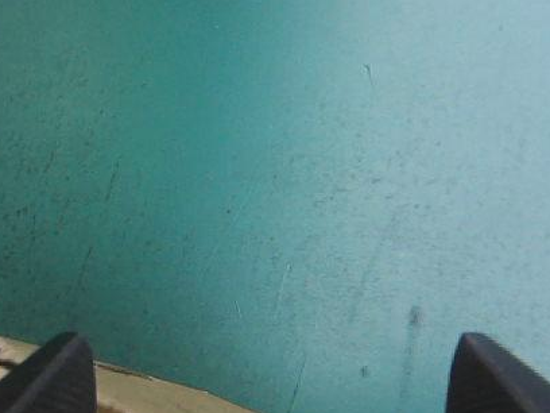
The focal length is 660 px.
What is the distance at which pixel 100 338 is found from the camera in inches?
14.98

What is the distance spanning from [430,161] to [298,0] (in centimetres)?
13.3

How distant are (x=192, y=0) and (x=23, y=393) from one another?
0.374m

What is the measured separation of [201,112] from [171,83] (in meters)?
0.030

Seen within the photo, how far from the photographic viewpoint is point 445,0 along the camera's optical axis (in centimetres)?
39.2

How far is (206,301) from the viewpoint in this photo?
1.223ft

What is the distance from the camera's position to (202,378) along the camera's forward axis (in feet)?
1.189

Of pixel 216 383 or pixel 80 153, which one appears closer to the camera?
pixel 216 383

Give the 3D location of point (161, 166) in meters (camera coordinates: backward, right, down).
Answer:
(-0.403, -0.069, -0.024)

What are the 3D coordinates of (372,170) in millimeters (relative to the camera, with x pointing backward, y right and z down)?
(-373, 55, -20)

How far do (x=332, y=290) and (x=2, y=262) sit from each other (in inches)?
8.07

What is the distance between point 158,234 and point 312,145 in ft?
0.342

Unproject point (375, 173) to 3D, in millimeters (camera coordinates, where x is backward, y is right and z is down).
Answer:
(-372, 56, -18)

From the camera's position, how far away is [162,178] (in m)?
0.401

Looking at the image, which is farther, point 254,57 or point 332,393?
point 254,57

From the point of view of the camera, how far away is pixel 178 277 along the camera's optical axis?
381mm

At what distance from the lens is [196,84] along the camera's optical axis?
0.413 metres

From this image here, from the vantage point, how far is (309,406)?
345mm

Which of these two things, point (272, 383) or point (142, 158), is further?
point (142, 158)

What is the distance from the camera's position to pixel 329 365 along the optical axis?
0.349m
